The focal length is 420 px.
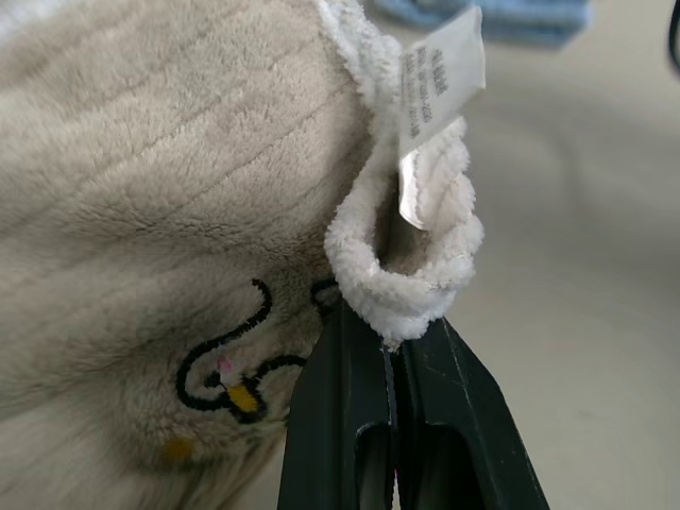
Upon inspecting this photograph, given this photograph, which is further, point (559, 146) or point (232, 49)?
point (559, 146)

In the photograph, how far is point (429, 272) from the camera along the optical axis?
0.07 meters

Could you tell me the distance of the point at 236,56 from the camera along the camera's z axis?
0.281 feet

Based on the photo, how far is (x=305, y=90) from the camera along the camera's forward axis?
9.2 cm

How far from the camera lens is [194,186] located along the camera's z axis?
0.261 feet

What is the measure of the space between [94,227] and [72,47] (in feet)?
0.11

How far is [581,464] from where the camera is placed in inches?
4.82

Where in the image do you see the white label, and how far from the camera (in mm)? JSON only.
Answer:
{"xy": [442, 74], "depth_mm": 82}

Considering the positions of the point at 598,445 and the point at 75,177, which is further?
the point at 598,445

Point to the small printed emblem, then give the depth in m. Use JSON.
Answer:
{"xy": [228, 366], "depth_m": 0.096}

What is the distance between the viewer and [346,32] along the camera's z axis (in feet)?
0.33

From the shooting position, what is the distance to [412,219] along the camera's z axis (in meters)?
0.08

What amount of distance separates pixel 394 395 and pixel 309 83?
6.8cm

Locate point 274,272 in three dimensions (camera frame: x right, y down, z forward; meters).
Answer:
(-0.015, 0.004, 0.094)

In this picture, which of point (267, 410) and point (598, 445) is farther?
point (598, 445)

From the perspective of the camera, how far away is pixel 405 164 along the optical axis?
8.1 cm

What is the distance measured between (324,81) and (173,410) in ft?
0.27

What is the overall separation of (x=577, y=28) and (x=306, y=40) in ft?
1.05

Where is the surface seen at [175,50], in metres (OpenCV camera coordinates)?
(-0.032, -0.041, 0.082)
